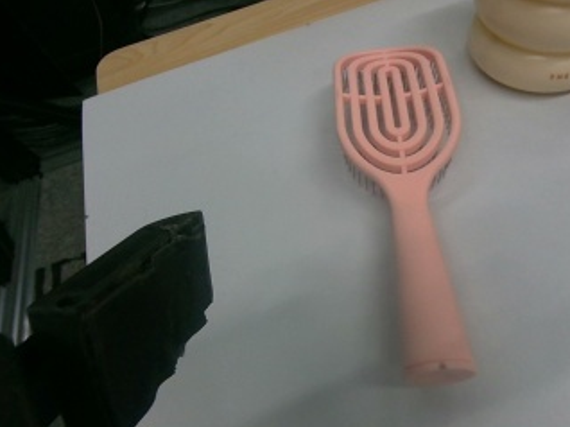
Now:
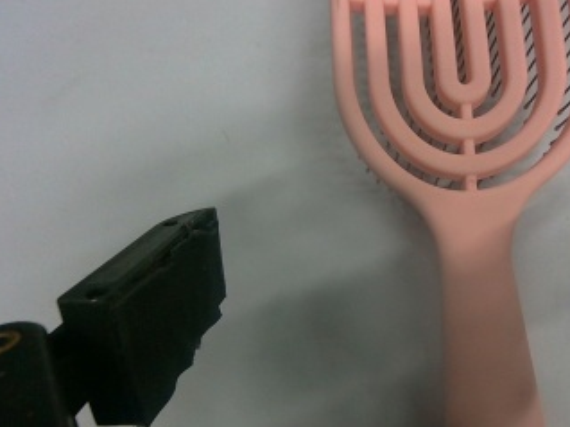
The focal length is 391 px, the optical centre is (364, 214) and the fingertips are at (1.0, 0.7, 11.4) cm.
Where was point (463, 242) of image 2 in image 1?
[401, 197]
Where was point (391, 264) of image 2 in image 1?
[368, 235]
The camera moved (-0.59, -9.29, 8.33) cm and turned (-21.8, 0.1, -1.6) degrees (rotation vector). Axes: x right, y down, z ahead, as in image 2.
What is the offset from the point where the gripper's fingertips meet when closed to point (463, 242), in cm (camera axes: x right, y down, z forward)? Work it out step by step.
Match in image 1: (401, 197)
Lens distortion: small
Corrected for the turn = (401, 197) rotated by (21.8, -0.1, 1.6) degrees = (407, 39)
Shift in y = 39 - 242 = -203 px
Pixels from centre = 39 - 214 = -175 px
Depth = (focal length · move down - pixels from centre · move ahead) / shift = (391 · (-9.29) - (-175) · 8.33) / (-203) = (-3632.39 - (-1457.75)) / (-203) = -2174.64 / (-203) = 10.7 cm
Right of the camera = (x - centre x) · depth / focal length = (463 - 364) · 10.7 / 391 = 2.7 cm
Down from the camera = (y - centre y) · depth / focal length = (242 - 214) · 10.7 / 391 = 0.8 cm
From the fingertips = (right, down, depth) - fingertips = (2.7, 0.8, 10.7) - (1.0, 0.7, 11.4) = (1.7, 0.1, -0.7) cm
Would the fingertips close on that exact spot? yes
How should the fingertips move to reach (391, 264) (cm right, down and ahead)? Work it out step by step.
Match in image 1: (368, 235)
Lens distortion: small
Corrected for the turn = (368, 235) rotated by (21.8, -0.1, 1.6) degrees = (369, 82)
Shift in y = 82 - 264 = -182 px
Pixels from centre = 82 - 214 = -132 px
Depth = (focal length · move down - pixels from centre · move ahead) / shift = (391 · (-9.29) - (-132) · 8.33) / (-182) = (-3632.39 - (-1099.56)) / (-182) = -2532.83 / (-182) = 13.9 cm
Right of the camera = (x - centre x) · depth / focal length = (391 - 364) · 13.9 / 391 = 1.0 cm
Down from the camera = (y - centre y) · depth / focal length = (264 - 214) · 13.9 / 391 = 1.8 cm
From the fingertips = (right, down, depth) - fingertips = (1.0, 1.8, 13.9) - (1.0, 0.7, 11.4) = (0.0, 1.1, 2.5) cm
Would the fingertips close on that exact spot? no
